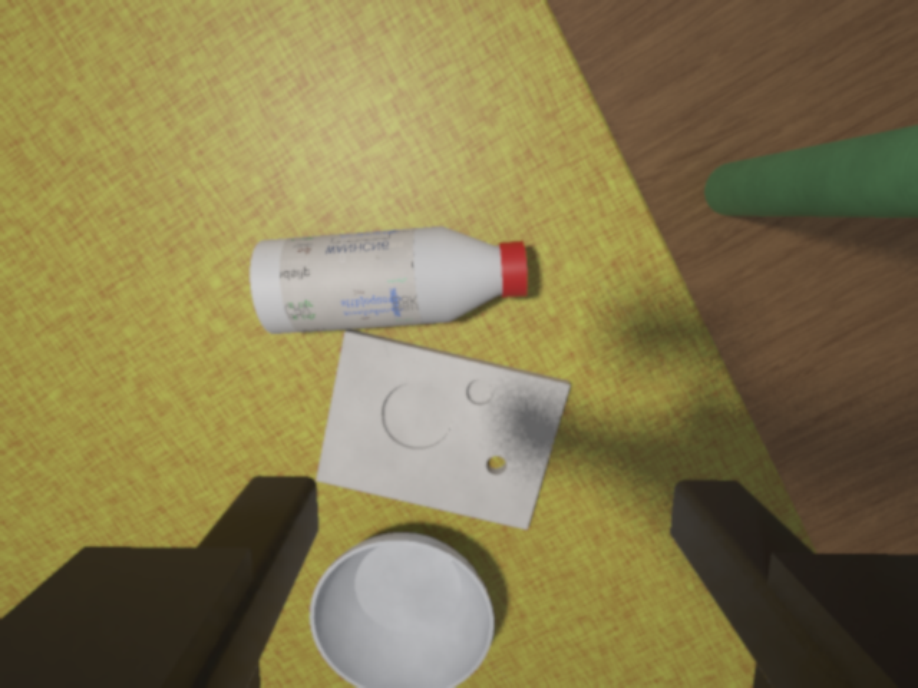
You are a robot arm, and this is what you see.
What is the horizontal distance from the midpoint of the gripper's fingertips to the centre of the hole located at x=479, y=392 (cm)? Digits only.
5

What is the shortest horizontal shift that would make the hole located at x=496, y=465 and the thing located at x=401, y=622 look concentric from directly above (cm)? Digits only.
11

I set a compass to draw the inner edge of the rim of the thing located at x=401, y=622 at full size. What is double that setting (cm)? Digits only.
11

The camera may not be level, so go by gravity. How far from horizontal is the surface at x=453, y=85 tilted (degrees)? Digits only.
0

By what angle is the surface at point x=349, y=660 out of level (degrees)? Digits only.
70

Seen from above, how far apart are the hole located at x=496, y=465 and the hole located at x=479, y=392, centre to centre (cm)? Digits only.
5

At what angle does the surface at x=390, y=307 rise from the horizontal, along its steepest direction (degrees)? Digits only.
30

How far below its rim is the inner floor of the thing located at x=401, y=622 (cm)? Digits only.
3

